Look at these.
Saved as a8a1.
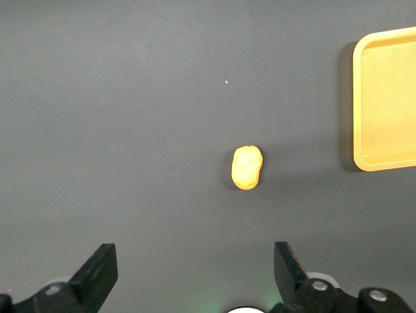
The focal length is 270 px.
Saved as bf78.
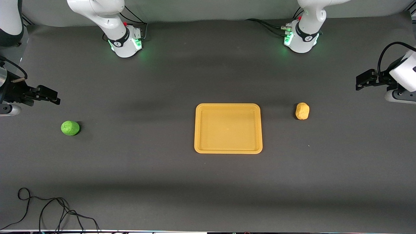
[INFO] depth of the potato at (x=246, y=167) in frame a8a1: 53.5 cm
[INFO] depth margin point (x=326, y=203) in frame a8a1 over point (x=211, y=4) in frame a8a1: 9.2 cm
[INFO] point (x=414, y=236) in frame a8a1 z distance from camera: 60.5 cm
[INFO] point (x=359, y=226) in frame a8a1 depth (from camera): 60.5 cm
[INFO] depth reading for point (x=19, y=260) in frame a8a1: 66.5 cm
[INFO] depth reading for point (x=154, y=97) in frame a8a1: 55.0 cm
